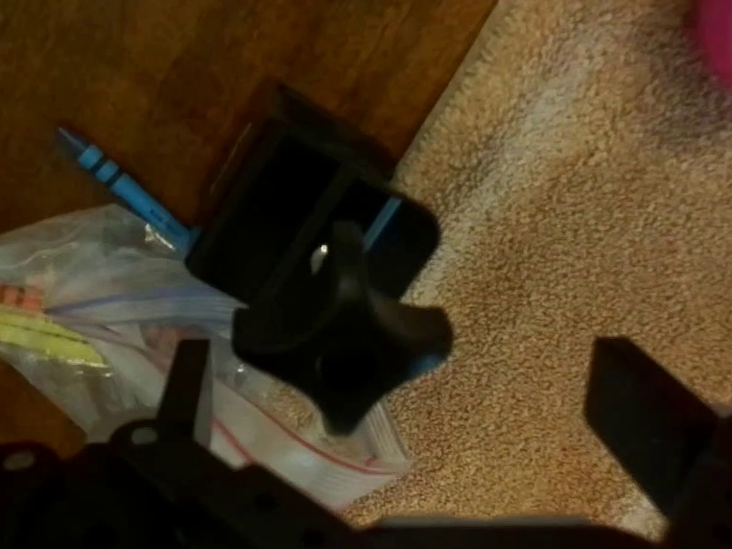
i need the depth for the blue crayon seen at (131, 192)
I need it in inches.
9.0 inches

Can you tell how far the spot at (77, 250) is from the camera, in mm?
236 millimeters

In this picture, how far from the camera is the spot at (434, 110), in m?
0.237 meters

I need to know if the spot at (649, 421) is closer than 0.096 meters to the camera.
No

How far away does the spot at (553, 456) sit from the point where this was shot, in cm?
30.3 centimeters

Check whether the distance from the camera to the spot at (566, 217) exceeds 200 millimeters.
Yes

